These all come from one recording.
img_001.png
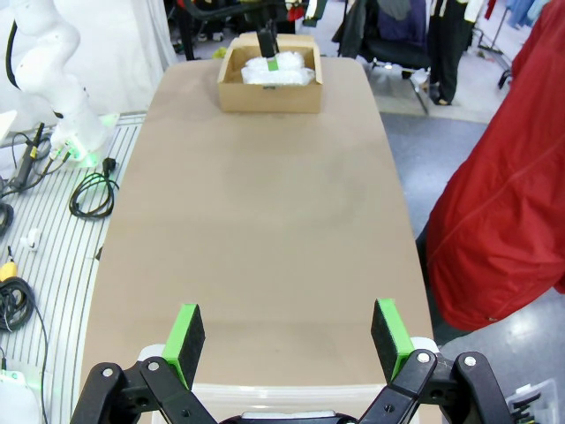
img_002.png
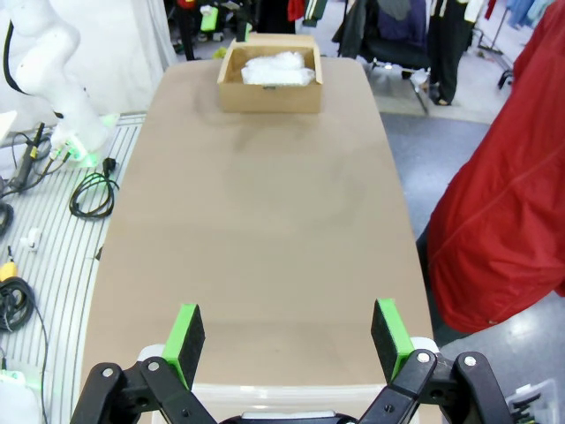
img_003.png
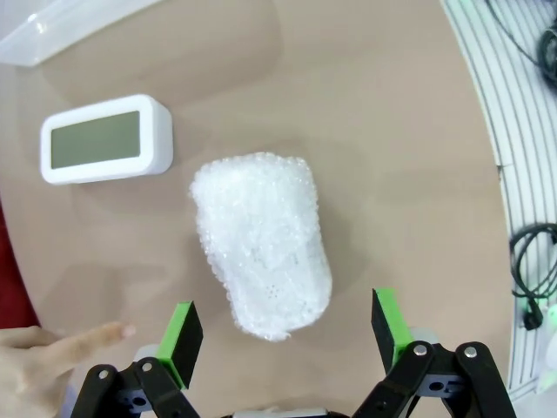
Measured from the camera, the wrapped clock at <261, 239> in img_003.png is 235 millimetres away.
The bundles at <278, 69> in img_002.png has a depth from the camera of 764 millimetres.
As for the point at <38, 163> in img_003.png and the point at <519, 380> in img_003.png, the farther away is the point at <519, 380> in img_003.png.
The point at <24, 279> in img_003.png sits 316 millimetres from the camera.
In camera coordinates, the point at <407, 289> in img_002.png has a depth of 521 millimetres.
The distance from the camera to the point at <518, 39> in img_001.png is 3309 millimetres.
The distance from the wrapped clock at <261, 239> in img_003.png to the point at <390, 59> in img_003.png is 216 millimetres.
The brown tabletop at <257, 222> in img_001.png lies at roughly 592 millimetres from the camera.
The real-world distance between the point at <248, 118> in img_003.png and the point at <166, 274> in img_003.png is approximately 176 millimetres.
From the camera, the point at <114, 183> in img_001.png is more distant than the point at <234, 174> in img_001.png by 133 millimetres.
